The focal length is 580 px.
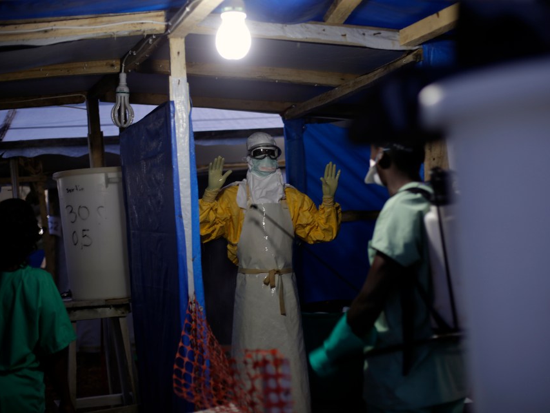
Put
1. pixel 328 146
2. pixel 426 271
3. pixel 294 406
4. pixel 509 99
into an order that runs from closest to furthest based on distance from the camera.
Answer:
pixel 509 99 → pixel 426 271 → pixel 294 406 → pixel 328 146

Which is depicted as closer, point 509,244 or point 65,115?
point 509,244

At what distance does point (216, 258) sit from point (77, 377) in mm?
2267

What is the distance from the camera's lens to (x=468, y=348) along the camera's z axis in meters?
0.83

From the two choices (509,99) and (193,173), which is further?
(193,173)

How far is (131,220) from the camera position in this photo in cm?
410

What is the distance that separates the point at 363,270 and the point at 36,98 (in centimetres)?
361

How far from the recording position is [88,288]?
4.27 meters

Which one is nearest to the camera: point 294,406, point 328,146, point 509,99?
point 509,99

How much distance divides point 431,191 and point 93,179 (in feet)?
9.82

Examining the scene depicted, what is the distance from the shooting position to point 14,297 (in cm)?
267

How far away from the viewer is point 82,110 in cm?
753

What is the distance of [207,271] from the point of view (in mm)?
6963

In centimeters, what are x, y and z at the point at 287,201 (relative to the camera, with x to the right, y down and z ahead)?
(10, -4, 466)

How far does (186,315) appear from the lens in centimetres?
313

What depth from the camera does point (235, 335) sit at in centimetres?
448

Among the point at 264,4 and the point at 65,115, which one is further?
the point at 65,115

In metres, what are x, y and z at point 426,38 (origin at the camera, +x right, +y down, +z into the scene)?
(0.95, -1.05, 3.62)

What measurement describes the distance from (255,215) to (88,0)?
2088mm

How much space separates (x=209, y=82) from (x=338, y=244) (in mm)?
2183

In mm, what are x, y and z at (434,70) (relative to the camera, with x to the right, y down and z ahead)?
(274, -234, 990)

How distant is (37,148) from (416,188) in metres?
5.75

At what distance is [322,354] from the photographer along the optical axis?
209cm
